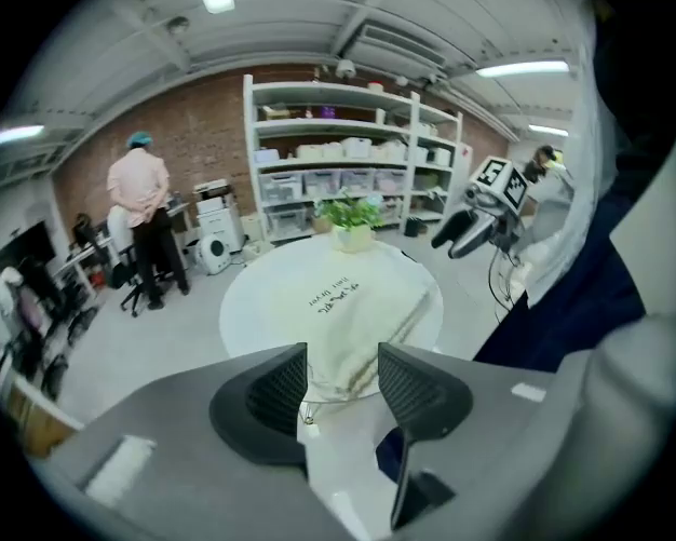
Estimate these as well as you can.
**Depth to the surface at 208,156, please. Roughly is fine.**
151 cm

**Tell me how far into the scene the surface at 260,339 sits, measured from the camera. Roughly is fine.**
25 cm

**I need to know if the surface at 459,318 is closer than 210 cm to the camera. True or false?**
true

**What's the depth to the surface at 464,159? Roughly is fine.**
201 cm

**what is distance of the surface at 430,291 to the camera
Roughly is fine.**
33 cm

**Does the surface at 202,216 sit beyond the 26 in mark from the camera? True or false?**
true

